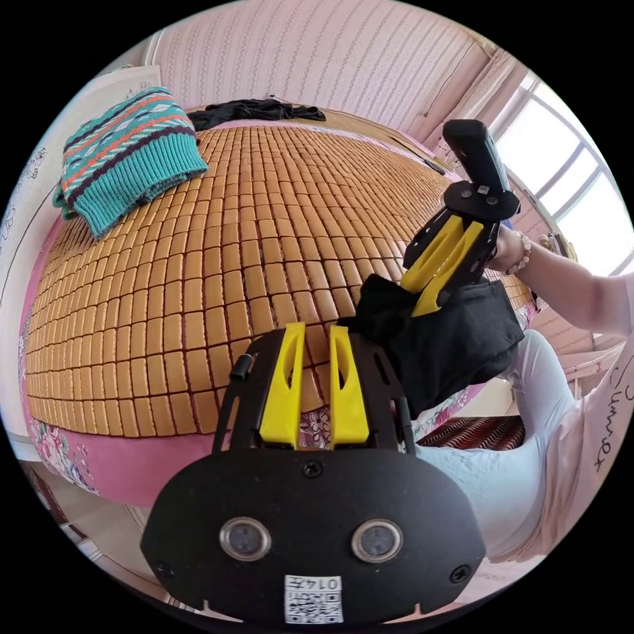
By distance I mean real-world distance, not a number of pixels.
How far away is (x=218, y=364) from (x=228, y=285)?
0.259 ft

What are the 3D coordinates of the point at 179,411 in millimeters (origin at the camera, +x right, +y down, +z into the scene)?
(-121, 78, 124)

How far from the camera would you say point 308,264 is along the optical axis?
0.669ft

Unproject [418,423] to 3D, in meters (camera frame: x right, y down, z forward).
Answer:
(0.119, 0.121, 0.184)

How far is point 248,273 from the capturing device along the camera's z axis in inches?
7.16

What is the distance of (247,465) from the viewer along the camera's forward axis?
1.76 inches

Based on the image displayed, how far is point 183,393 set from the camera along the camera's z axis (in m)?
0.130

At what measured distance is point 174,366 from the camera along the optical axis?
0.443 ft

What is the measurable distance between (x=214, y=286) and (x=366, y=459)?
19.1cm

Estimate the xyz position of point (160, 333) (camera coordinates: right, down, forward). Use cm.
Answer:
(-15.3, 1.0, 14.1)

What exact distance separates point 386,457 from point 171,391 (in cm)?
17.3

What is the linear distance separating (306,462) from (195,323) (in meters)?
0.161

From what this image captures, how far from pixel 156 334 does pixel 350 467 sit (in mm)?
194

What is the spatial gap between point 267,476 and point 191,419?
13.1 cm

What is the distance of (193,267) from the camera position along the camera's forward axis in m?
0.172

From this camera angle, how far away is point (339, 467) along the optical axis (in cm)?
4.5

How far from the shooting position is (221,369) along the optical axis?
14.7 cm

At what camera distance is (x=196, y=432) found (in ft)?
0.402
